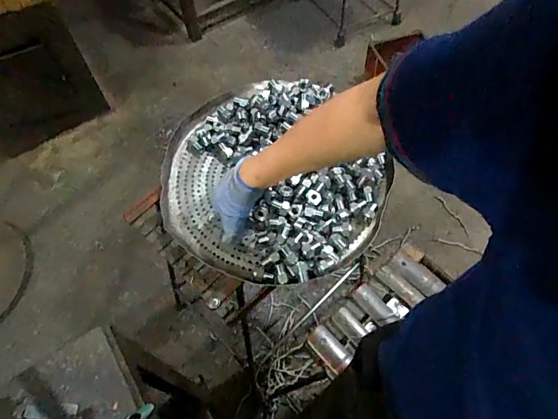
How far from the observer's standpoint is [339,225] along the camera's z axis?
2.009ft

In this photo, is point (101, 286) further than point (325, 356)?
Yes

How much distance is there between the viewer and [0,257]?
4.385 feet

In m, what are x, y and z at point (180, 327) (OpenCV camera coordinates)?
(-0.314, 0.374, 1.261)

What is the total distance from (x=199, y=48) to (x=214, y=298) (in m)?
1.578

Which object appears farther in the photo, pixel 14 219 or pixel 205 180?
pixel 14 219

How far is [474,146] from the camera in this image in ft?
0.792

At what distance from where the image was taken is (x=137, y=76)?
1.800 meters

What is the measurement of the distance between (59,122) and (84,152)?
0.559 ft

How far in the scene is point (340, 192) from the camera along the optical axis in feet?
2.096

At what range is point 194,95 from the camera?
1858 mm

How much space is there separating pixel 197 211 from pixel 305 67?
1428 millimetres

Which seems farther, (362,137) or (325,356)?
(325,356)

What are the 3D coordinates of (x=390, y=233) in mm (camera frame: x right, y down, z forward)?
(384, 82, 1368)

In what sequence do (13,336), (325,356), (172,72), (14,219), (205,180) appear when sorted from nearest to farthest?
(325,356) < (205,180) < (13,336) < (14,219) < (172,72)

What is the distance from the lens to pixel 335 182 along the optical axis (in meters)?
0.624

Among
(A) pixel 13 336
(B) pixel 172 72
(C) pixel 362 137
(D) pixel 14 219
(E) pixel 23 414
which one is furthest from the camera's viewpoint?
(B) pixel 172 72

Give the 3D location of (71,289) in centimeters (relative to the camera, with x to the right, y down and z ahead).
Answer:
(-68.1, 26.4, 130.0)

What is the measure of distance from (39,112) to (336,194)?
1429 millimetres

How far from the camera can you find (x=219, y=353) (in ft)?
3.879

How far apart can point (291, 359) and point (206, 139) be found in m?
0.728

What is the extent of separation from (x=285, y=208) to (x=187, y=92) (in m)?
1.438

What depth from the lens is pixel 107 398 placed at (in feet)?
1.526
